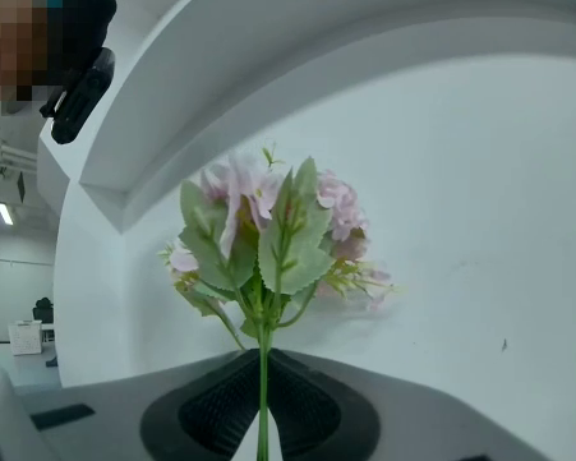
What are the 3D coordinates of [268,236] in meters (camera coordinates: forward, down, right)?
(0.098, 0.003, -0.010)

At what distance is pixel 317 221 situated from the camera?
0.334 feet

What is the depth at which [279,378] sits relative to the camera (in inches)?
3.08

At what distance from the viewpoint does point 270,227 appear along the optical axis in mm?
98

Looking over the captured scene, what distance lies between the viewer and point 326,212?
10.2 cm

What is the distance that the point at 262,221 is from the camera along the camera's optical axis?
0.099 meters

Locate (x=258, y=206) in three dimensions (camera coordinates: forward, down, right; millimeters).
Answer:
(97, -13, -15)

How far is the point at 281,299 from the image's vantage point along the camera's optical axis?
0.099 m

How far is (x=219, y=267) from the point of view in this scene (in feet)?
0.323

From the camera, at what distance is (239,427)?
0.207 ft

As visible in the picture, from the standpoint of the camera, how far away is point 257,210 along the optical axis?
98 mm
